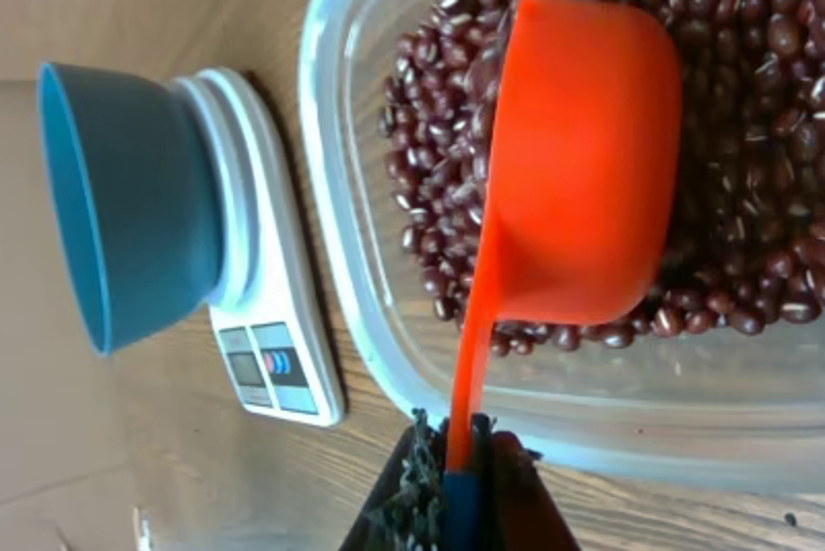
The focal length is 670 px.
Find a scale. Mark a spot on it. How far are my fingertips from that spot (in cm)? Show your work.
Where the fingertips would meet: pixel (477, 463), depth ≈ 9.5 cm
Scale: pixel (267, 320), depth ≈ 38.7 cm
Ahead = object depth - fingertip depth = 38.7 - 9.5 = 29.2 cm
Right of the fingertips ≈ -12.3 cm
Down from the fingertips ≈ 2.5 cm
Total distance = sqrt(ahead^2 + right^2 + down^2) = sqrt(29.2^2 + (-12.3)^2 + 2.5^2) = 31.8 cm
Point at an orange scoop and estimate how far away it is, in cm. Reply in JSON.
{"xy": [588, 118], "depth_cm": 10.9}
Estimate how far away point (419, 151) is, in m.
0.177
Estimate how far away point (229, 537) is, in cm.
62.5
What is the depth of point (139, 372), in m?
0.866
